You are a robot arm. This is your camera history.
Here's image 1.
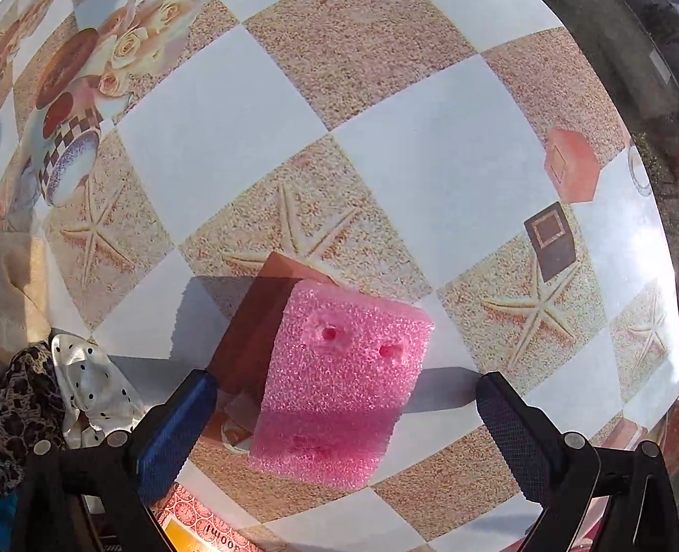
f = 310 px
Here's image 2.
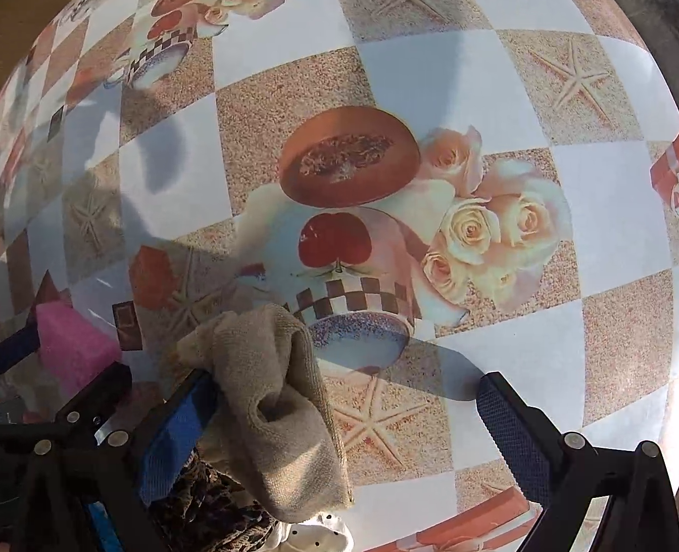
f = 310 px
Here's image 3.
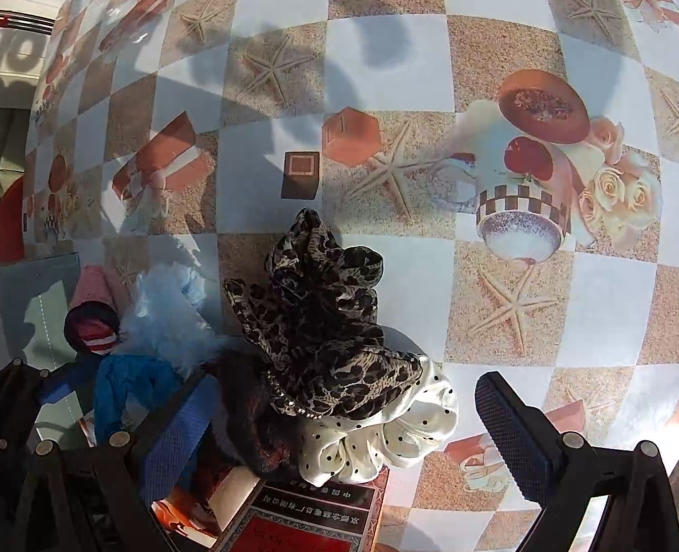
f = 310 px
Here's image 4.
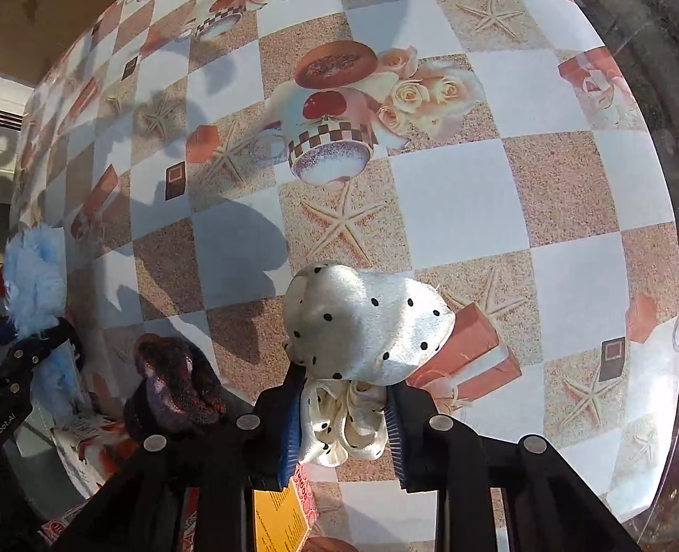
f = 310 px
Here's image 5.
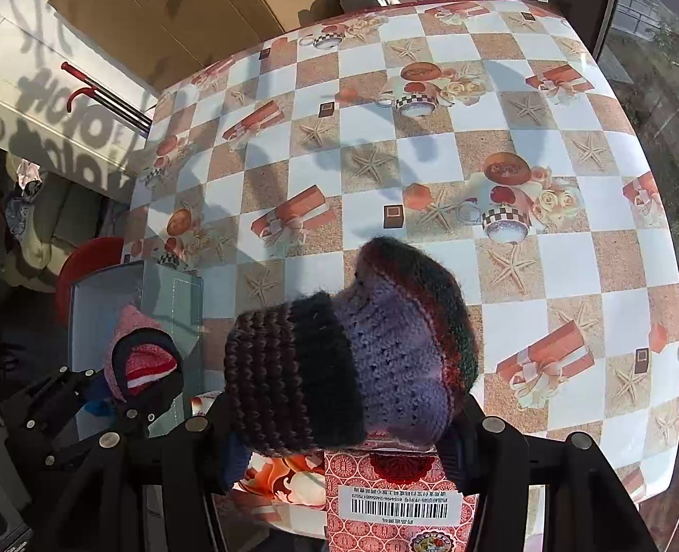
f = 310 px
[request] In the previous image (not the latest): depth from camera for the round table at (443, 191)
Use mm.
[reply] 166
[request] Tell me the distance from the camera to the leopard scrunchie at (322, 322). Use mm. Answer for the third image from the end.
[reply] 132
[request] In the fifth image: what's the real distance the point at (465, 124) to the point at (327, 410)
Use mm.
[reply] 337
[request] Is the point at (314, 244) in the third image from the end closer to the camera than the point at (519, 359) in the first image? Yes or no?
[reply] no
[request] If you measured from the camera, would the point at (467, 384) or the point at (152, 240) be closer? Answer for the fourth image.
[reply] point at (467, 384)
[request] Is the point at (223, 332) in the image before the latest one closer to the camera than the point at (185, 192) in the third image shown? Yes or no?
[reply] no
